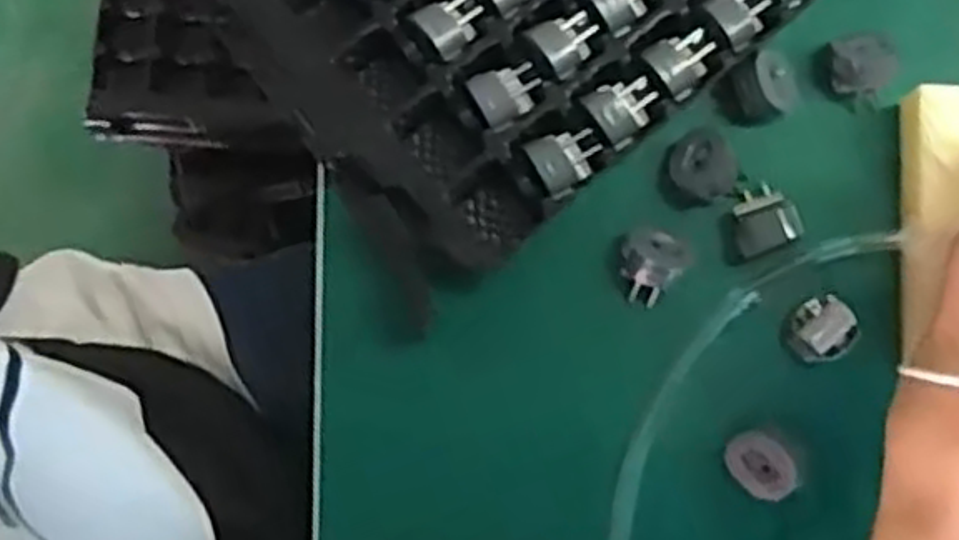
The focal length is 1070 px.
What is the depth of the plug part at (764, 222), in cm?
44.3
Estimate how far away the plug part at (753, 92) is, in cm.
46.0
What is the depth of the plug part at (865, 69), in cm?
46.7
